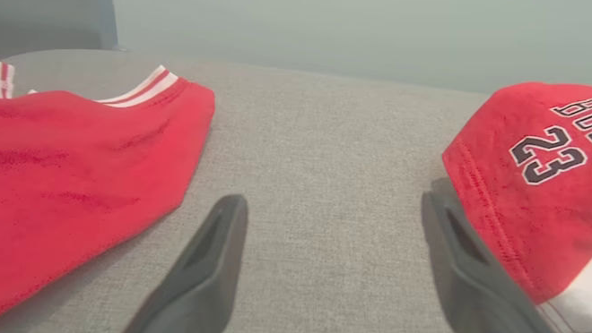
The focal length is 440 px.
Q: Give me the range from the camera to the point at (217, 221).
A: Close to 0.098 m.
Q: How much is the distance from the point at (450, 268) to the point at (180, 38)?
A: Approximately 0.727 m.
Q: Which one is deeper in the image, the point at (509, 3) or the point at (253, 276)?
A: It's the point at (509, 3).
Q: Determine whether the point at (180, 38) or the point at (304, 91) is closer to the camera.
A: It looks like the point at (304, 91) is nearer.
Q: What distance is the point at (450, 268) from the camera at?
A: About 0.084 m from the camera.
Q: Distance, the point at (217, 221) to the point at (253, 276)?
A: Just about 0.144 m.
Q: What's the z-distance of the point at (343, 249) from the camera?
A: Maybe 0.252 m.
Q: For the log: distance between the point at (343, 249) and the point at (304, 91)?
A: Just about 0.201 m.
